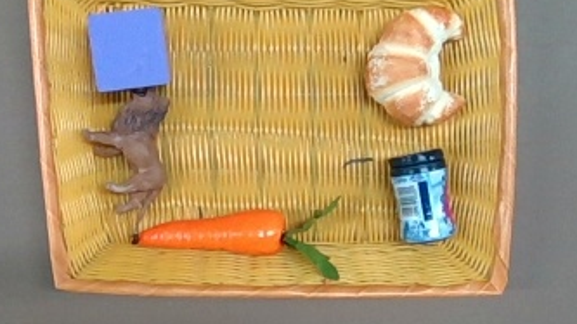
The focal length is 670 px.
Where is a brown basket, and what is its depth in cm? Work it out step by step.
Pixel: (271, 26)
Edges: (38, 122), (515, 122)
Span in pixels = 515 - 38 = 477 px
True span: about 39.2 cm
Depth = focal length * true span / span in pixels = 670 * 39.2 / 477 = 55.1 cm
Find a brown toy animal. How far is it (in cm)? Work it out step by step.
Pixel: (132, 137)
Edges: (122, 108), (157, 192)
Span in pixels = sqrt((157 - 122)^2 + (192 - 108)^2) = 91 px
True span: about 8.0 cm
Depth = focal length * true span / span in pixels = 670 * 8.0 / 91 = 58.9 cm
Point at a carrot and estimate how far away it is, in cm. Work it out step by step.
Pixel: (255, 233)
Edges: (136, 243), (298, 239)
Span in pixels = sqrt((298 - 136)^2 + (243 - 239)^2) = 162 px
True span: about 14.9 cm
Depth = focal length * true span / span in pixels = 670 * 14.9 / 162 = 61.6 cm
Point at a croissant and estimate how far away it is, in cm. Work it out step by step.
Pixel: (402, 68)
Edges: (414, 9), (414, 125)
Span in pixels = 125 - 9 = 116 px
True span: about 9.5 cm
Depth = focal length * true span / span in pixels = 670 * 9.5 / 116 = 54.9 cm
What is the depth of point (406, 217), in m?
0.588
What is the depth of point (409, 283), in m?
0.576
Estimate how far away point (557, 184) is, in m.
0.616
